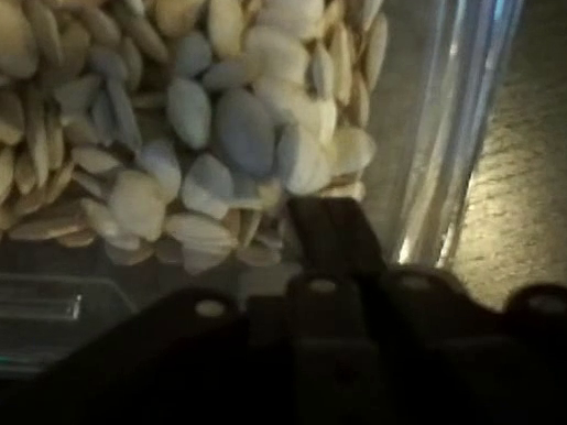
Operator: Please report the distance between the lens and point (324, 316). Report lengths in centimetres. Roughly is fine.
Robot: 12
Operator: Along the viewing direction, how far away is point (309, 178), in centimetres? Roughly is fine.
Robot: 19
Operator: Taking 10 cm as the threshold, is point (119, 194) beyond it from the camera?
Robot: Yes
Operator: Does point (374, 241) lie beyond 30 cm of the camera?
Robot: No
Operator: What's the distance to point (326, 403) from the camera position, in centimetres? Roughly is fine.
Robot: 9
